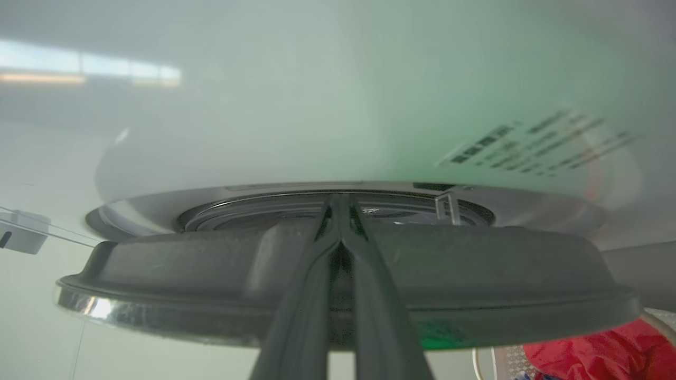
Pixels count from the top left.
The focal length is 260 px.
nearest to cam (the spot at 522,366|the spot at 610,359) - The spot at 610,359.
the spot at 499,359 depth estimate - 47.1cm.
d(the spot at 499,359, the spot at 522,366) - 4.3cm.
